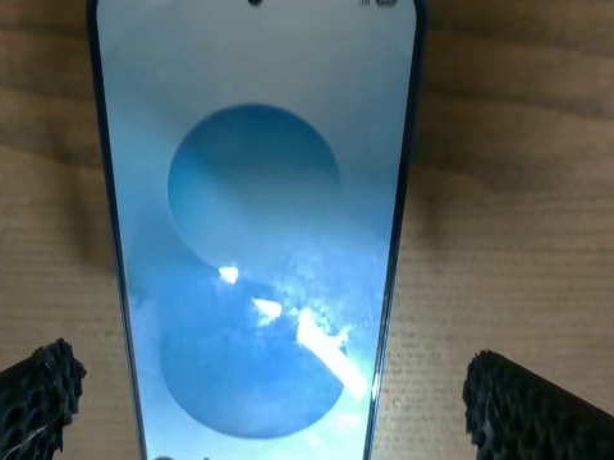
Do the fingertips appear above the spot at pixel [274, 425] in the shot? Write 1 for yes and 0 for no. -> 1
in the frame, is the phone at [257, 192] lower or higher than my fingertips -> higher
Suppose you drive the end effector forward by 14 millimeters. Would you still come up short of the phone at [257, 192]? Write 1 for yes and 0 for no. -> 1
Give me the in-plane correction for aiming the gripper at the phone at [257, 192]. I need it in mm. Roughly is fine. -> left: 3, up: 35
